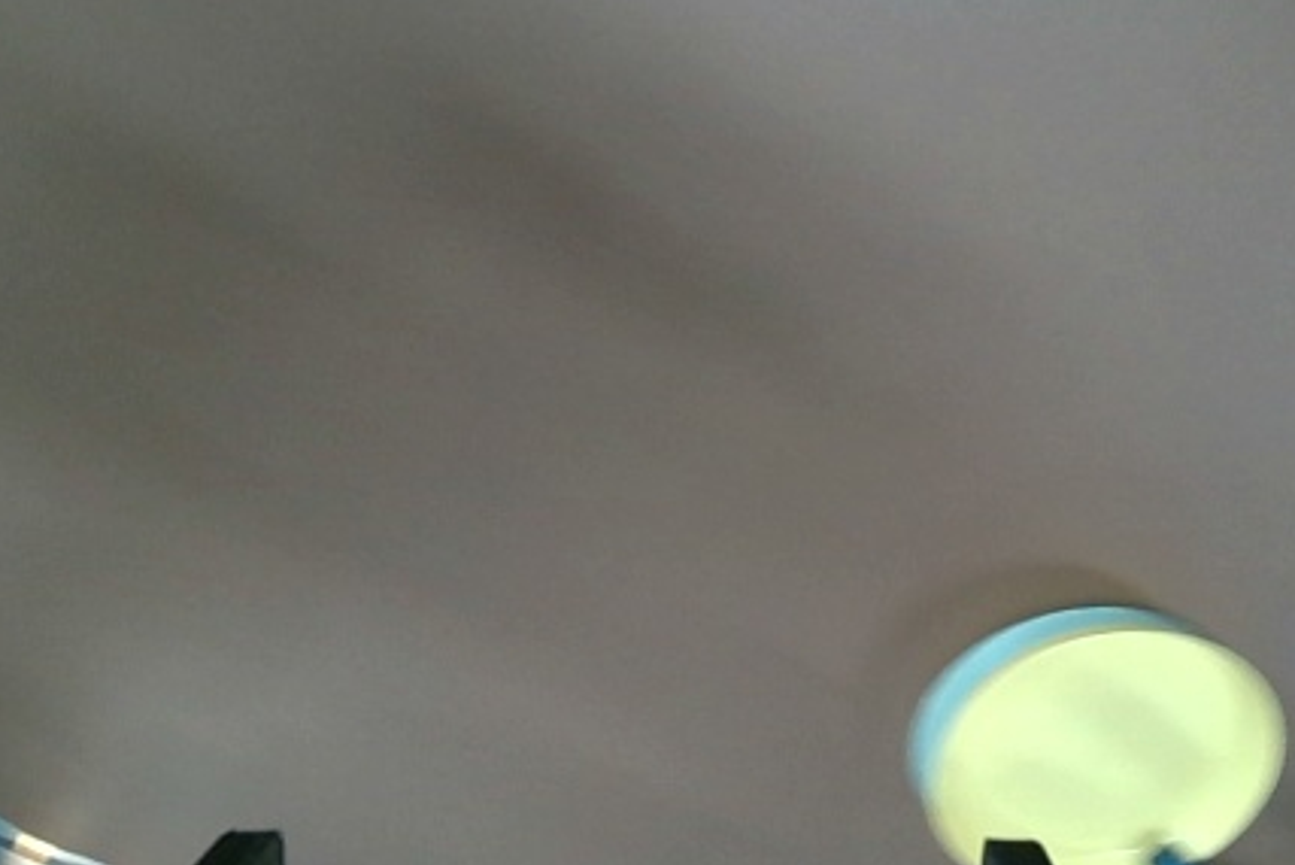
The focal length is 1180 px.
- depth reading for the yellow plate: 63.9 centimetres
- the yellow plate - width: 19.7 centimetres
